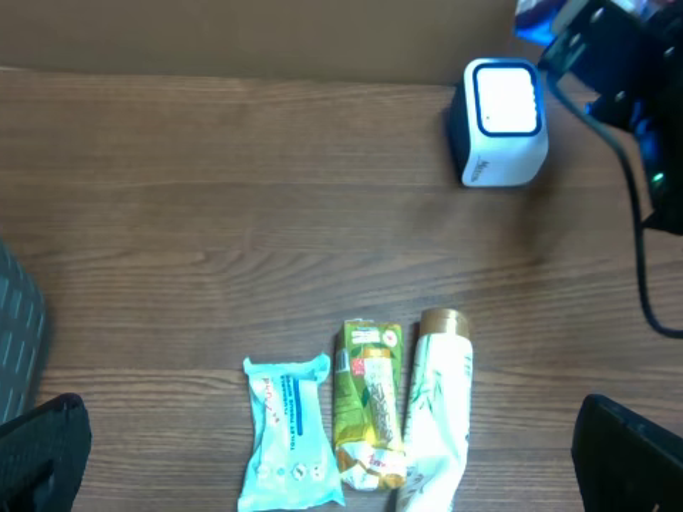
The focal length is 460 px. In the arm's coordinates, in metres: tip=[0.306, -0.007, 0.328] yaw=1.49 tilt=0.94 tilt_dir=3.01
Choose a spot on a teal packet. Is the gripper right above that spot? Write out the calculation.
Teal packet: pixel (290, 482)
Spot straight below the gripper: (291, 477)
Gap right in the image ≈ 0.000 m
Gap up in the image ≈ -0.004 m
Image right, in the arm's axes = (cos(yaw), sin(yaw)) = (cos(1.49), sin(1.49)) = (0.081, 0.997)
Image up, in the arm's axes = (-sin(yaw), cos(yaw)) = (-0.997, 0.081)
Move = gap right · image right + gap up · image up = 0.000 · (0.081, 0.997) + (-0.004) · (-0.997, 0.081) = (0.004, 0.000) m
New position = tip + move = (0.306, -0.007) + (0.004, 0.000) = (0.310, -0.007) m
Length of the move = √(0.004² + 0.000²) = 0.004 m
Lined up (within 0.02 m)? 0.004 < 0.02, so yes
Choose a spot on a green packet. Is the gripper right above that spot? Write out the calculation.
Green packet: pixel (370, 343)
Spot straight below the gripper: (291, 477)
Gap right in the image ≈ 0.064 m
Gap up in the image ≈ 0.104 m
Image right, in the arm's axes = (cos(yaw), sin(yaw)) = (cos(1.49), sin(1.49)) = (0.081, 0.997)
Image up, in the arm's axes = (-sin(yaw), cos(yaw)) = (-0.997, 0.081)
Move = gap right · image right + gap up · image up = 0.064 · (0.081, 0.997) + 0.104 · (-0.997, 0.081) = (-0.099, 0.072) m
New position = tip + move = (0.306, -0.007) + (-0.099, 0.072) = (0.207, 0.065) m
Length of the move = √((-0.099)² + 0.072²) = 0.122 m
Lined up (within 0.02 m)? 0.122 ≥ 0.02, so no
